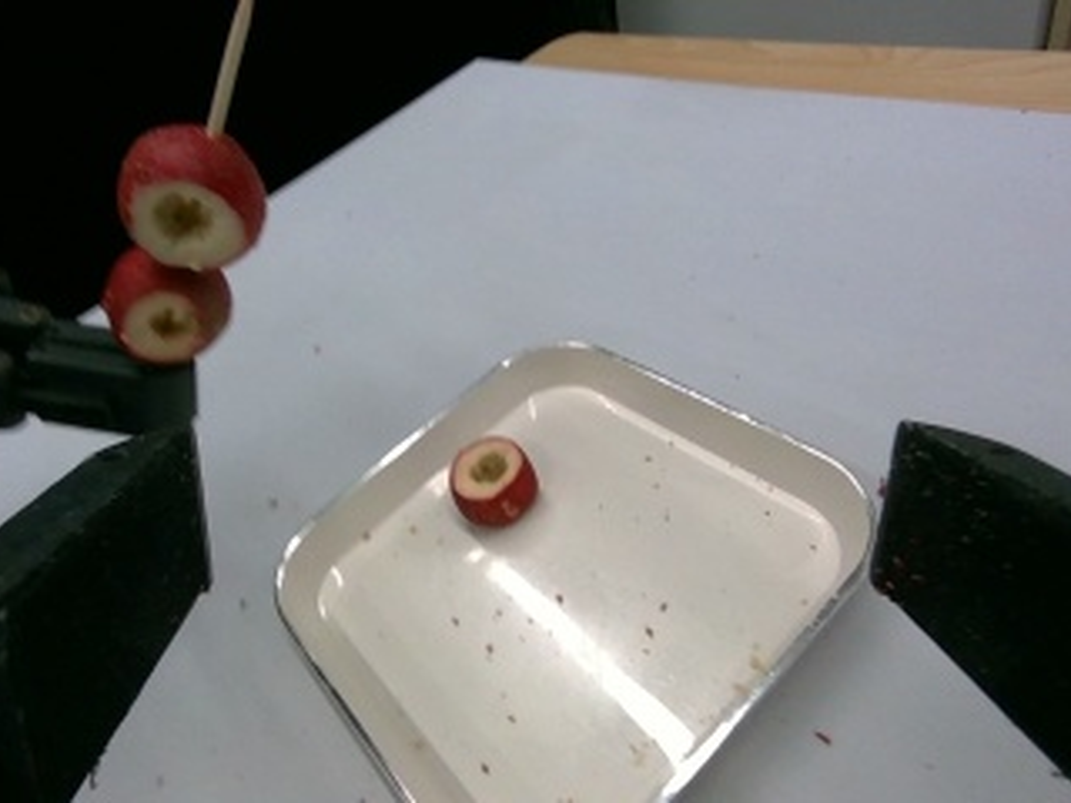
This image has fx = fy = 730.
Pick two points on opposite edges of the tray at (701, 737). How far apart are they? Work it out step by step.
Physical size ≈ 15.0 cm
Opposite edges: (380, 764), (749, 423)
Size in the image = √((749 - 380)² + (764 - 423)²) = 502 px
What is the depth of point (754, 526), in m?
0.221
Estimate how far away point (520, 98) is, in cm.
52.7
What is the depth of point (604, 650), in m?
0.209
